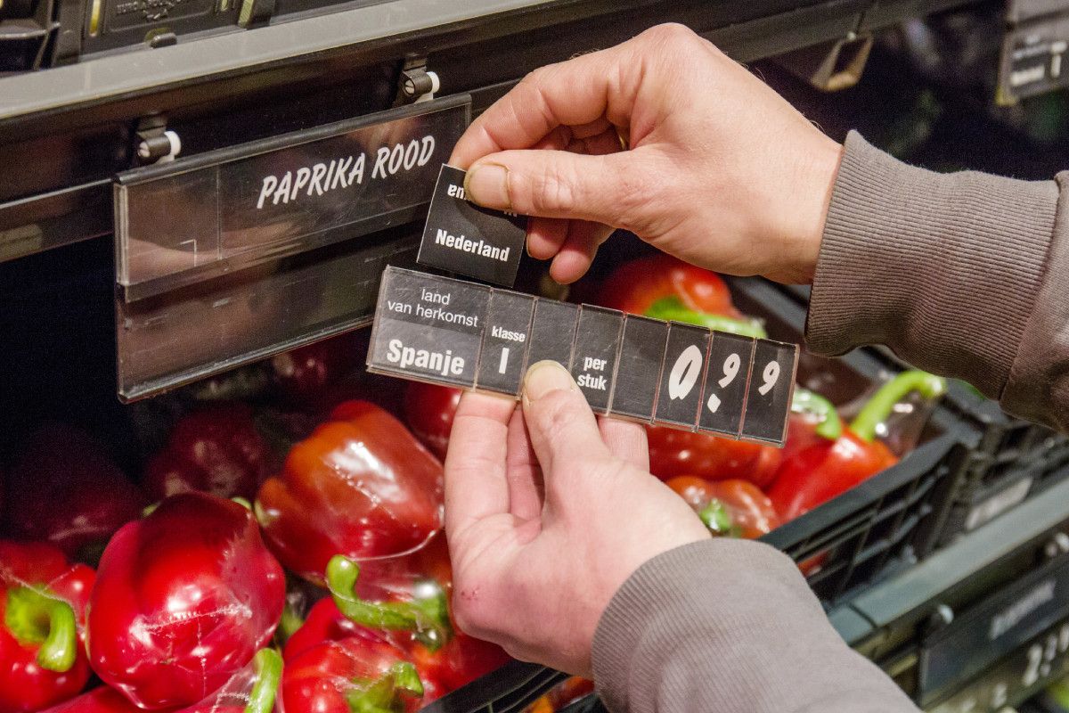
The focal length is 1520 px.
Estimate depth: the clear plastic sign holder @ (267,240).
65.9cm.

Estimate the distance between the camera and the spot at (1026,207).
76.3cm.

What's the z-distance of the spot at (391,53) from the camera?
66.0cm.

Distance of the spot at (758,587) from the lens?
64.7cm.

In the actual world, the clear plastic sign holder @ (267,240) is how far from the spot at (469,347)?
12.0cm.

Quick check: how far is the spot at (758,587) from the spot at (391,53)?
27.8cm.

